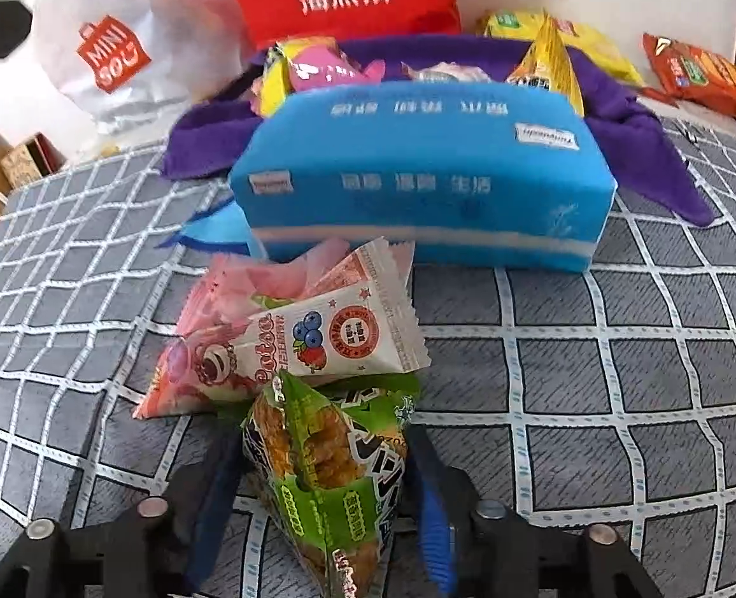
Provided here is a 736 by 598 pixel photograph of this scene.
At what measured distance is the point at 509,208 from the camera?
14.0 cm

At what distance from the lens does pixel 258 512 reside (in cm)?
10.8

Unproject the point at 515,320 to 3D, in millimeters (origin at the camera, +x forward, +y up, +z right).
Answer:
(151, -8, 60)

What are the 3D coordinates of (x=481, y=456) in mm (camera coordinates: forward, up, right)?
(116, -50, 38)

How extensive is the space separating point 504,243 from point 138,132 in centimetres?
43.7

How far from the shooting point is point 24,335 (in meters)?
0.19

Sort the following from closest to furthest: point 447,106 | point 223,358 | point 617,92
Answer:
point 223,358 < point 447,106 < point 617,92

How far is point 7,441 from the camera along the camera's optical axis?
13.6 cm

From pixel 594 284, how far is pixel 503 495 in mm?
104

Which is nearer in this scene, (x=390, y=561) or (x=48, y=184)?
(x=390, y=561)

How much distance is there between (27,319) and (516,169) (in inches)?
11.97

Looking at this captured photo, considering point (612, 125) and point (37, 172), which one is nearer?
point (612, 125)

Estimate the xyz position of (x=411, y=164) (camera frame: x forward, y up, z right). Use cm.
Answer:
(13.7, 4.9, 1.7)

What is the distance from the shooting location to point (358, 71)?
0.652ft

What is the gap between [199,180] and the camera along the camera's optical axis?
25.4 centimetres

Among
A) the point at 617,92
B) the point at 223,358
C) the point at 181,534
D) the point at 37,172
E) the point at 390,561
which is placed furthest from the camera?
the point at 37,172

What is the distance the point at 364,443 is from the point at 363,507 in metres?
0.02

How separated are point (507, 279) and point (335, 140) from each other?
9.2 centimetres

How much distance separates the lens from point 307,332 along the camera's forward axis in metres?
0.11

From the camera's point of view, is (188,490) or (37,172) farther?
(37,172)

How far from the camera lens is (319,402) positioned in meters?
0.09

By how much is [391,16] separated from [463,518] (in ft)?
1.38

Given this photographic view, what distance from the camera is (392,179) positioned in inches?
5.56
